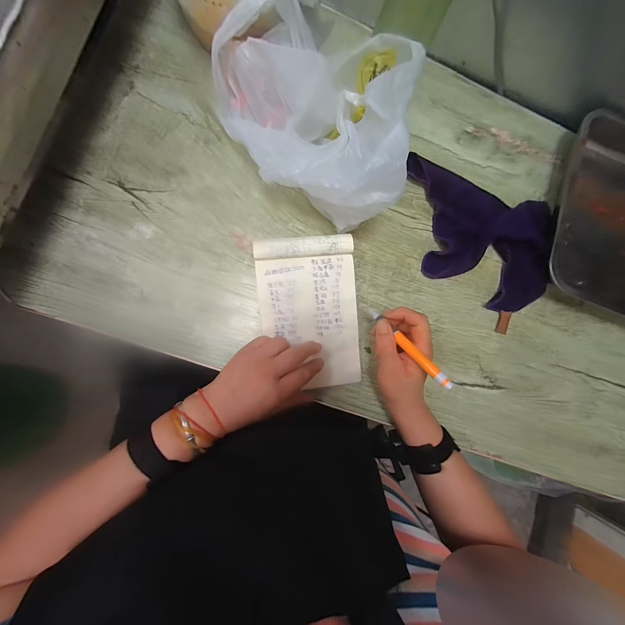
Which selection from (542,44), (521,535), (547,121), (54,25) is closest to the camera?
(54,25)

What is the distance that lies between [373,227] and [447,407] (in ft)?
0.930

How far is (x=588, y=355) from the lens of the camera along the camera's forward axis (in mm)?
431

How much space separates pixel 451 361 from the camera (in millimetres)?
391

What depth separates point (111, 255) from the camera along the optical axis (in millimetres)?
331

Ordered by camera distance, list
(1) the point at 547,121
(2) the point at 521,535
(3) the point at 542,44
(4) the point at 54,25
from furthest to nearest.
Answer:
(2) the point at 521,535, (1) the point at 547,121, (3) the point at 542,44, (4) the point at 54,25

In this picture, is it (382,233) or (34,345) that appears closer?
(382,233)

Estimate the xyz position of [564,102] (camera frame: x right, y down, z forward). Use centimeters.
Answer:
(40.3, -33.5, 42.2)

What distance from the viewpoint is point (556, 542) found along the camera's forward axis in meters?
0.981

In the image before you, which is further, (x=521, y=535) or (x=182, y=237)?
(x=521, y=535)

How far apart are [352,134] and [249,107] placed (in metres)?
0.145

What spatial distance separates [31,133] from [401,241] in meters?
0.437

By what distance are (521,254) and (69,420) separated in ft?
6.059

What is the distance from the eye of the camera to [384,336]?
305 mm

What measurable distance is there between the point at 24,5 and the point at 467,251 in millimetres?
526

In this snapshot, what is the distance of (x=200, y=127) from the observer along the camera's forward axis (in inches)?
13.95

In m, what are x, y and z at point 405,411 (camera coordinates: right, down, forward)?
(0.111, 0.119, 0.318)

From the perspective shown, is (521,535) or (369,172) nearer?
(369,172)

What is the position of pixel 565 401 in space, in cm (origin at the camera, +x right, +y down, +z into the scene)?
(39.8, 14.0, 41.6)

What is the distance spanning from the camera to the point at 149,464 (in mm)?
270

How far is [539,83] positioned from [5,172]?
707 millimetres

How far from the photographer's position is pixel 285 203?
366 mm

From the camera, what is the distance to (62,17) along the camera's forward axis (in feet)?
0.839
